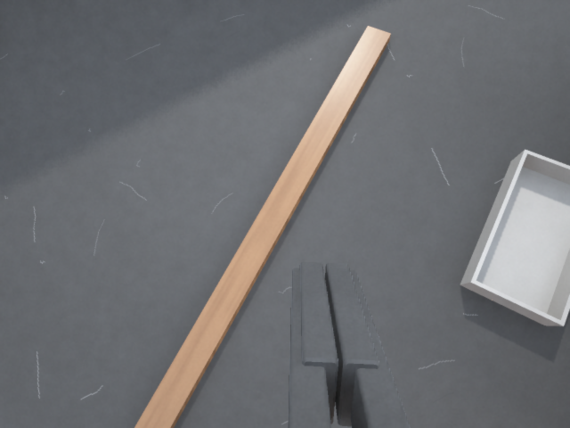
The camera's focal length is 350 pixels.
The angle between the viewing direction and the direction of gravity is 18°.
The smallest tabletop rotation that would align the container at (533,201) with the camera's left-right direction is 62°.
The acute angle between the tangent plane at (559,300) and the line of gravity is 0°.
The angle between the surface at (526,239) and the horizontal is 0°.
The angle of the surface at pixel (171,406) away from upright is 90°.
